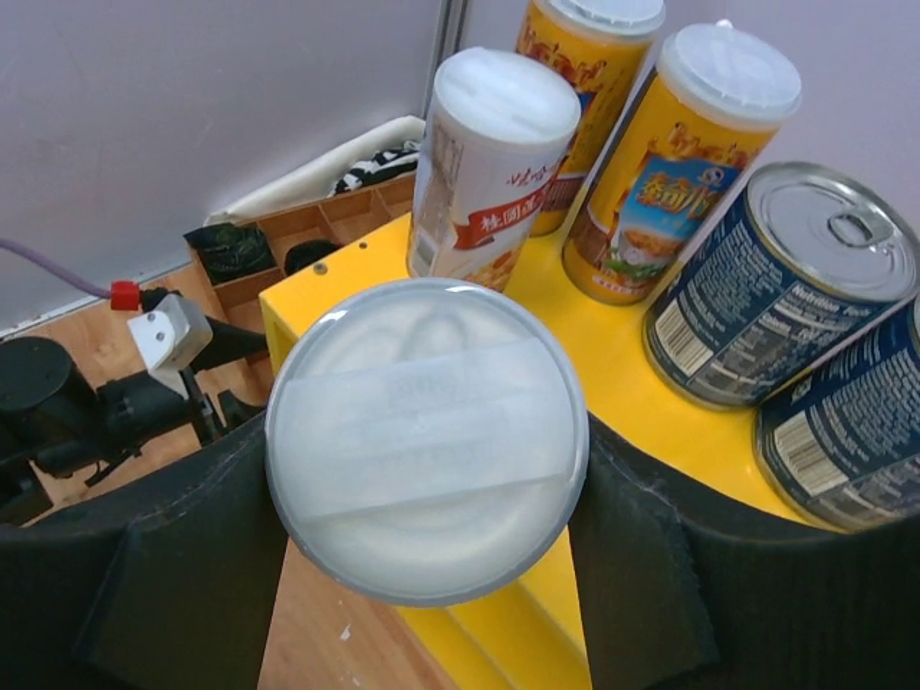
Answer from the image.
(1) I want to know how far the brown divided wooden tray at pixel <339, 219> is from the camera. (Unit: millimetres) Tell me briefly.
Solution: 784mm.
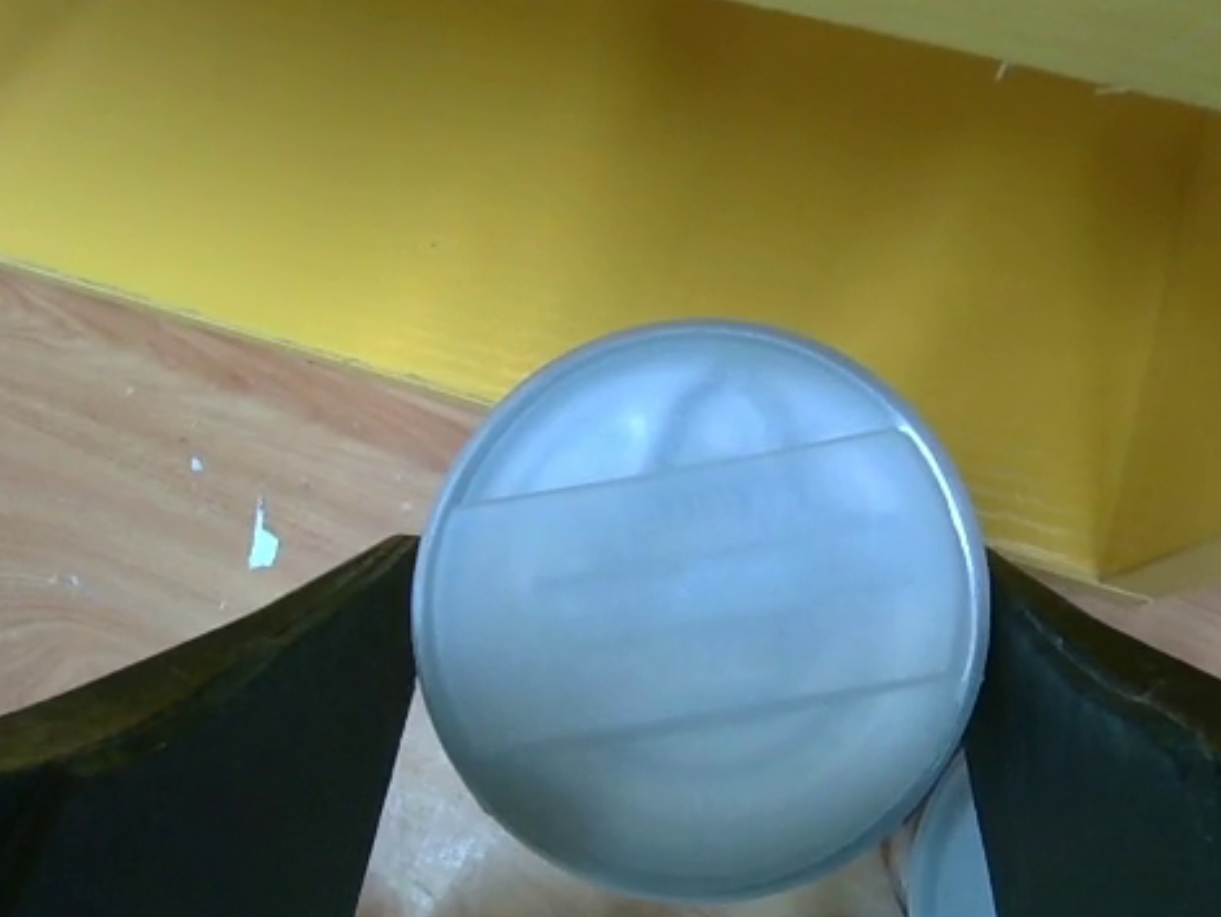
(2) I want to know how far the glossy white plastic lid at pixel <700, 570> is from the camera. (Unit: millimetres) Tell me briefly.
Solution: 112mm.
